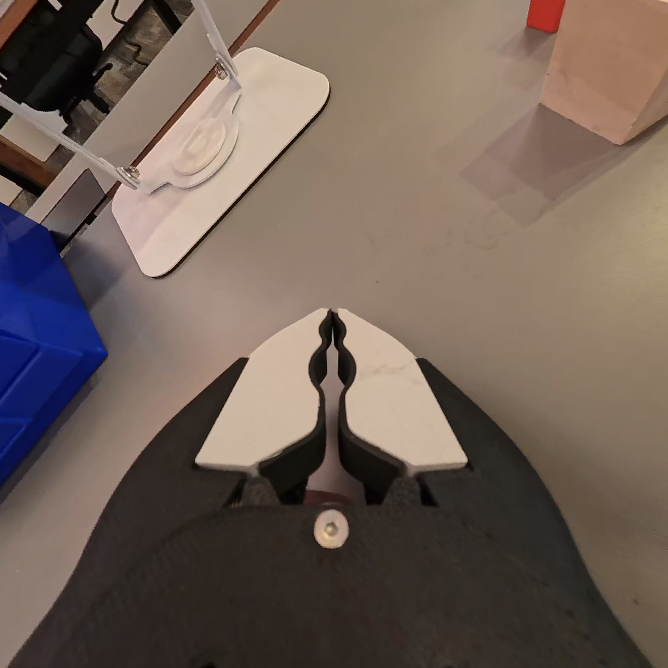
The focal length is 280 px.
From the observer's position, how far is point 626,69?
115 mm

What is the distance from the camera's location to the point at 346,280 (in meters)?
0.17

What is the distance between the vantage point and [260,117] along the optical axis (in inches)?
9.73

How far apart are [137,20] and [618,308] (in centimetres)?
478.1

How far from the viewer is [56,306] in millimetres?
237

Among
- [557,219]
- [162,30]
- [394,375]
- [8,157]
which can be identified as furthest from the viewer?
[162,30]

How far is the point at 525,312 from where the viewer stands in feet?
0.43

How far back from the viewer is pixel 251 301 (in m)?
0.20

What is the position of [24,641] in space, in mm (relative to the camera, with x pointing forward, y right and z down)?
(185, -204, 203)

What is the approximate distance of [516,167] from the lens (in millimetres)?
151

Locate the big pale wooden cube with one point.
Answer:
[607,72]

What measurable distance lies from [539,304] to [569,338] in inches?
0.73

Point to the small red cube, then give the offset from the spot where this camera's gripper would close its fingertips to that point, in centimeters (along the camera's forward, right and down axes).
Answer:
[542,14], offset (2.0, 12.1, -17.5)

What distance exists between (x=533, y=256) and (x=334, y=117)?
181mm

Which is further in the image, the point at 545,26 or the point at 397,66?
the point at 397,66

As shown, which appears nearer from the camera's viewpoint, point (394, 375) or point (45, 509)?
point (394, 375)

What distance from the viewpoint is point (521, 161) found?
15.1cm

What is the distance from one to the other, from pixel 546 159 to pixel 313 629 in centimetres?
20.5

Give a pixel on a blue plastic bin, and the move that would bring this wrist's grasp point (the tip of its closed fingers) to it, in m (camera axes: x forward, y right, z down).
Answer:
[32,343], offset (0.040, -0.196, 0.017)

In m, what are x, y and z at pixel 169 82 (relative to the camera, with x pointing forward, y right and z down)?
(0.348, -0.204, -0.312)
